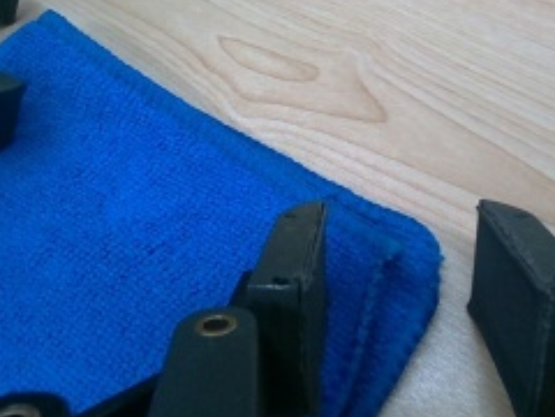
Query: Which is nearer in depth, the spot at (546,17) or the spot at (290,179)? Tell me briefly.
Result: Should be the spot at (290,179).
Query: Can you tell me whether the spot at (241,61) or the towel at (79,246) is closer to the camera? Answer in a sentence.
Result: The closer one is the towel at (79,246).
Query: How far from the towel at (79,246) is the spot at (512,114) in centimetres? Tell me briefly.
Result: Around 10.7 cm.
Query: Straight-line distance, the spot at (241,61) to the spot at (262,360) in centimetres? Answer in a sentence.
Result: I'd say 10.7 cm.
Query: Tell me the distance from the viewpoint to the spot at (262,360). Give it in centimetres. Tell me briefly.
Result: Roughly 6.9 cm.
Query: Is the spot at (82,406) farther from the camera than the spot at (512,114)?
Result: No.
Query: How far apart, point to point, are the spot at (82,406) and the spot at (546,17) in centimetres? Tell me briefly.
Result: Looks like 14.9 cm.
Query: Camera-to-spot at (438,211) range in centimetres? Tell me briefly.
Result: Depth: 11.6 cm.
